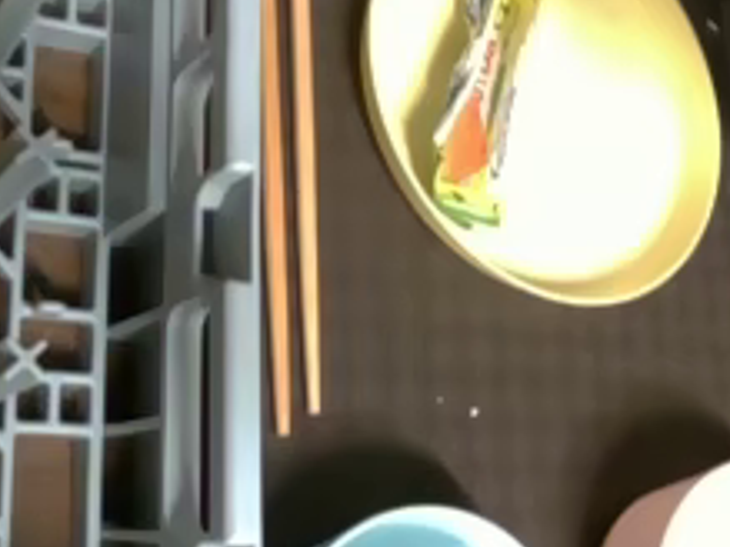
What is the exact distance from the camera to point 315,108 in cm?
41.2

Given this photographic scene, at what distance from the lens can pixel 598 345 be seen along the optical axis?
46.8 cm

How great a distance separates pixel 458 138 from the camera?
1.429 ft

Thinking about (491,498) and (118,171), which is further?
(491,498)

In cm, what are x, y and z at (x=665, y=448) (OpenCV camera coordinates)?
(12.4, 7.3, 47.6)

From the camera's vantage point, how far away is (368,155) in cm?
42.3

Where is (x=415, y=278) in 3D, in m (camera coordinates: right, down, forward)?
(0.018, 0.002, 0.423)

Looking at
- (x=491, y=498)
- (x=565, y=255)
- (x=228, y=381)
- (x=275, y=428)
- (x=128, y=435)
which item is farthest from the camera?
(x=565, y=255)

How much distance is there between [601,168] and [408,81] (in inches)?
4.08

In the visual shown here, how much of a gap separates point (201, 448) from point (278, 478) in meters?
0.102

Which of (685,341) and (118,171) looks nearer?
(118,171)

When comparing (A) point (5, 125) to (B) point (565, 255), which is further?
(B) point (565, 255)

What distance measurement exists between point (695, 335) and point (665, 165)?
0.252ft

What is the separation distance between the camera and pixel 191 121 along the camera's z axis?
302 millimetres

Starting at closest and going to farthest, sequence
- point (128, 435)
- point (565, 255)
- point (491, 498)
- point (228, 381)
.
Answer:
point (228, 381) → point (128, 435) → point (491, 498) → point (565, 255)

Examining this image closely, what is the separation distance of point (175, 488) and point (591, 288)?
0.768ft

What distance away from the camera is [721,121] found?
54.1 centimetres

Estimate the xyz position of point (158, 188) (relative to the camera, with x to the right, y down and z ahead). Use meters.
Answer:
(-0.061, -0.025, 0.315)

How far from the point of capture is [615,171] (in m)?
0.492

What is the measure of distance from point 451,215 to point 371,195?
0.035 m

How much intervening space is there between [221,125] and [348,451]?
15.1cm

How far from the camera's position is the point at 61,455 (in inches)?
12.89

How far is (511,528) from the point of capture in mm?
425
